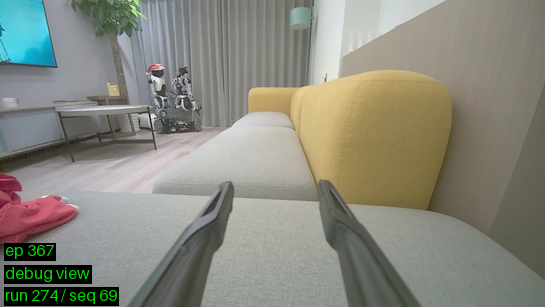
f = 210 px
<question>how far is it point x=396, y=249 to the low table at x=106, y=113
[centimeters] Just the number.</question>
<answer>234.0</answer>
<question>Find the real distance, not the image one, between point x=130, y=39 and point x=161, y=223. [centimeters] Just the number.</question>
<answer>432.5</answer>
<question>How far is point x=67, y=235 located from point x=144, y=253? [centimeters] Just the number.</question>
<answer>16.7</answer>
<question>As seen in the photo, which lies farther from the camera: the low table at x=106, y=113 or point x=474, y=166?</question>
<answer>low table at x=106, y=113</answer>
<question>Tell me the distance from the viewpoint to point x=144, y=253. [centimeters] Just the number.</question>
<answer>31.1</answer>
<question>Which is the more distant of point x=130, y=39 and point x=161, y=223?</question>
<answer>point x=130, y=39</answer>
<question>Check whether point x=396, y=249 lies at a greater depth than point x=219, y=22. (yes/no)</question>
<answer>No.</answer>
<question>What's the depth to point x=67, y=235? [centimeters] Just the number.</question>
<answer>34.8</answer>
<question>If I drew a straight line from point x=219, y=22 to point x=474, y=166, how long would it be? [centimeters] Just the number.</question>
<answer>393.1</answer>
